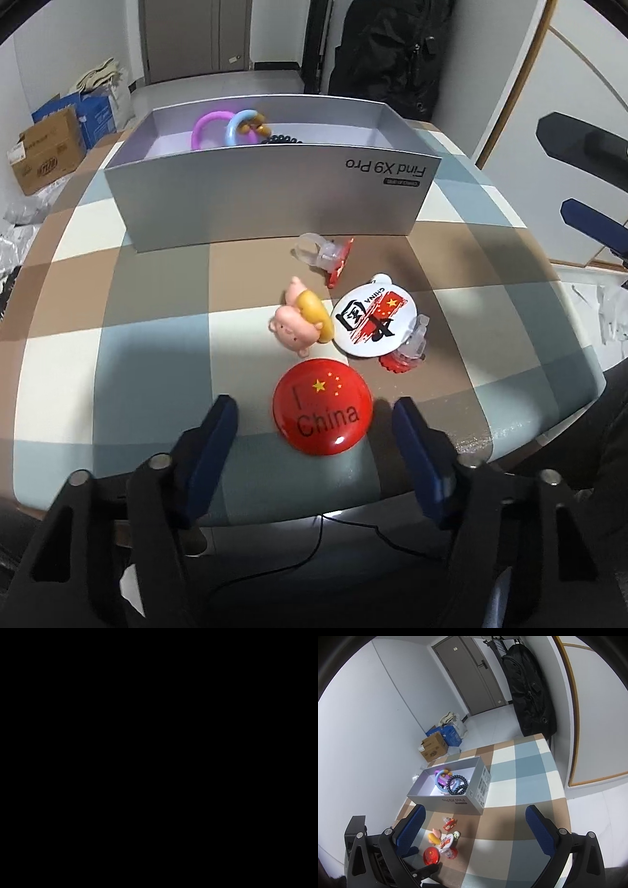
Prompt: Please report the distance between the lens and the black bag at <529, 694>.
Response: approx. 34.9 centimetres

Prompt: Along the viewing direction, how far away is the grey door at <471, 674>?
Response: approx. 197.7 centimetres

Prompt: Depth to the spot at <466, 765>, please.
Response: approx. 26.7 centimetres

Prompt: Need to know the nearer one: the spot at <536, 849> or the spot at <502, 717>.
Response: the spot at <536, 849>

